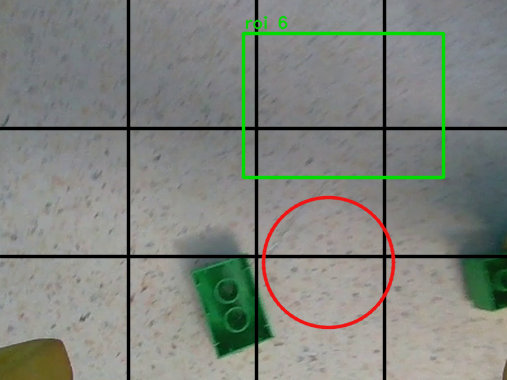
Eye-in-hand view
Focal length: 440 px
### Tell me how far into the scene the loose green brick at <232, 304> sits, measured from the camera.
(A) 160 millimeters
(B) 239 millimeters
B

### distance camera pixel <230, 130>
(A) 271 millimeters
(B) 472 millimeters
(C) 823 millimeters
A

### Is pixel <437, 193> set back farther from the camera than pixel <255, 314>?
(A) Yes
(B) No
A

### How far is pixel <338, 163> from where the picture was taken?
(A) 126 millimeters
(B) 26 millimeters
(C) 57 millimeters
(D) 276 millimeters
D

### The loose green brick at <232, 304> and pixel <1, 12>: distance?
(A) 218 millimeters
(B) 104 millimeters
A

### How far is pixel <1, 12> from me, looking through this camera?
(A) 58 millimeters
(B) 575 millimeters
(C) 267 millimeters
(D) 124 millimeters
C

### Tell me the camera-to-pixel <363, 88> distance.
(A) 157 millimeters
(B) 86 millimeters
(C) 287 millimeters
C

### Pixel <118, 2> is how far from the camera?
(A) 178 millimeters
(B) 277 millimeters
B

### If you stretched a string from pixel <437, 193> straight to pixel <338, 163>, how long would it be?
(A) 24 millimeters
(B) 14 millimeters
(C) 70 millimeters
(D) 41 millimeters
C

